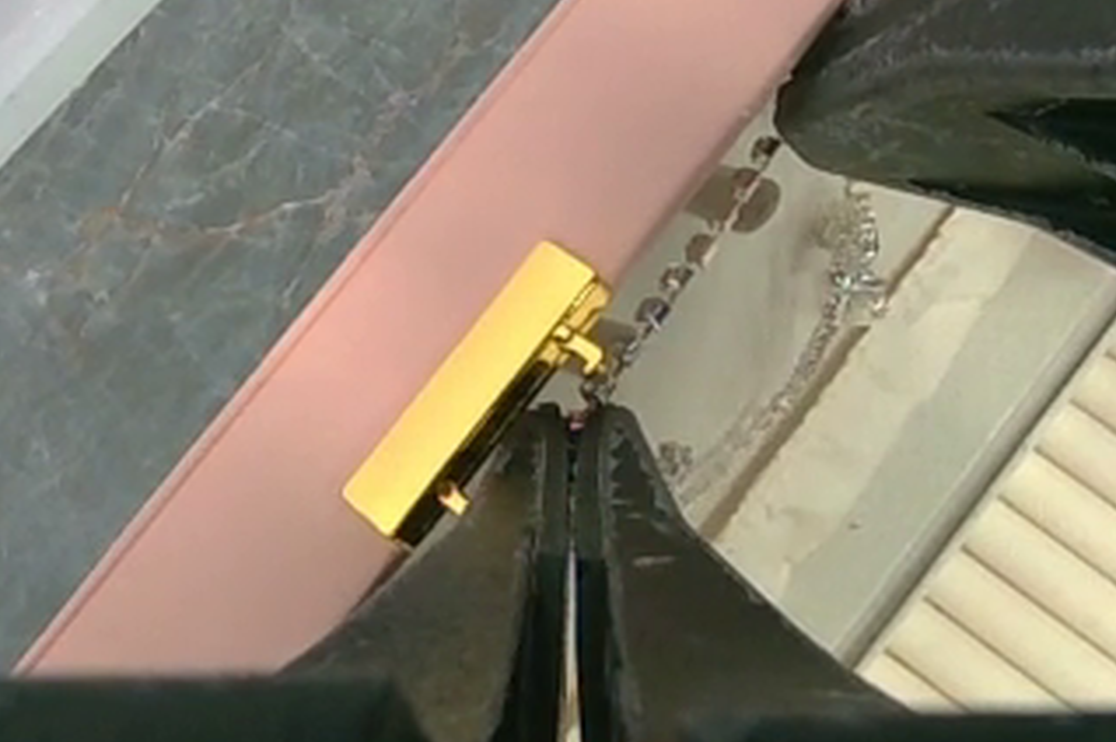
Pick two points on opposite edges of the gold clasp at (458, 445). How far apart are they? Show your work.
Actual size ≈ 3.2 cm
Edges: (385, 538), (594, 275)
Size in the image = √((594 − 385)² + (538 − 275)²) = 336 px
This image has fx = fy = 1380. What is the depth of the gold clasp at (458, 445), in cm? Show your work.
Depth = focal length × actual size / size in the image = 1380 × 3.2 / 336 = 13.1 cm
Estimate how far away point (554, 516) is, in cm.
11.0
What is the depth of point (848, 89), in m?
0.135
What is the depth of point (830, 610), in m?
0.278
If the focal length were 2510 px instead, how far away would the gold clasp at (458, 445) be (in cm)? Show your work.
Depth = focal length × actual size / size in the image = 2510 × 3.2 / 336 = 23.9 cm
